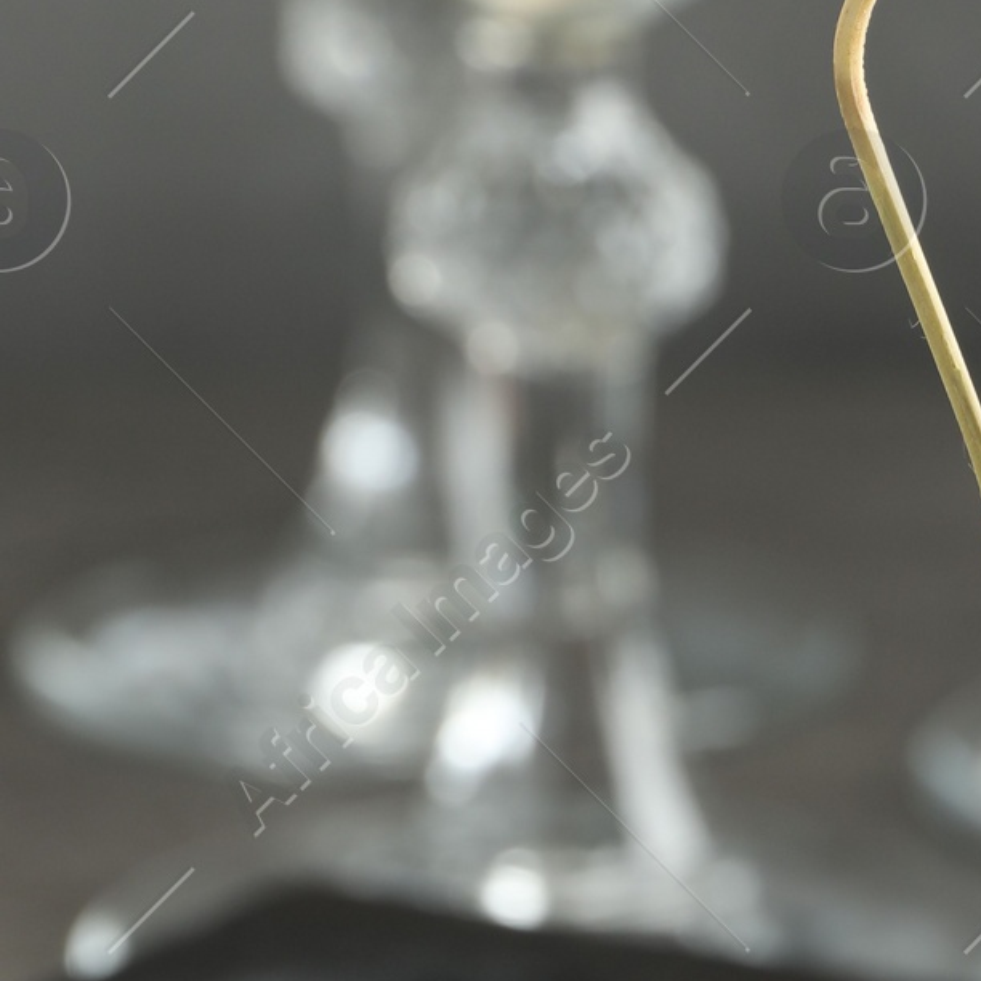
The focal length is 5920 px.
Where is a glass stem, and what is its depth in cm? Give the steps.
Pixel: (555, 441)
Endpoints: (547, 18), (547, 911)
Apparent span = 911 - 18 = 893 px
Physical span ~ 6.7 cm
Distance from the camera = focal length * physical span / apparent span = 5920 * 6.7 / 893 = 44.4 cm
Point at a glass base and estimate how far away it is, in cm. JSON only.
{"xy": [486, 888], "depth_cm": 43.0}
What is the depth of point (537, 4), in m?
0.428
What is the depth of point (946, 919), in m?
0.438
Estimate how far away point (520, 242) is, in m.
0.430
